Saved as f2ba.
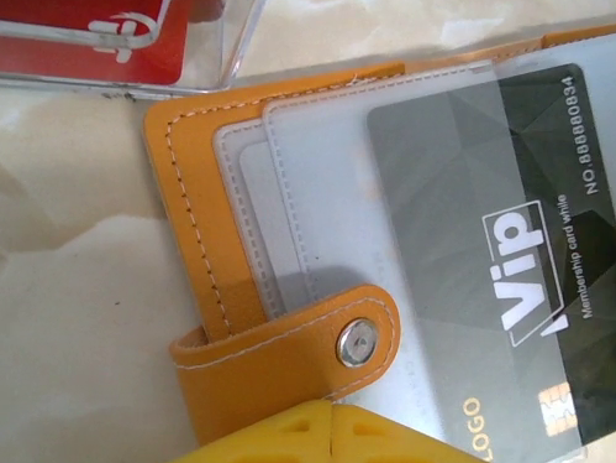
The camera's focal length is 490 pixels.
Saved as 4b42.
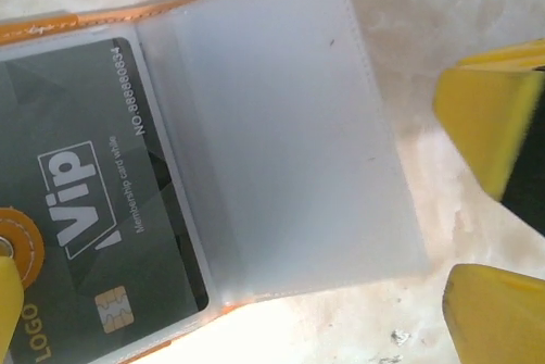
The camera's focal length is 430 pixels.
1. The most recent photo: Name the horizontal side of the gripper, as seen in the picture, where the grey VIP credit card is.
left
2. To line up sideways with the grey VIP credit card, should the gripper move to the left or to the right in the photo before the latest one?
right
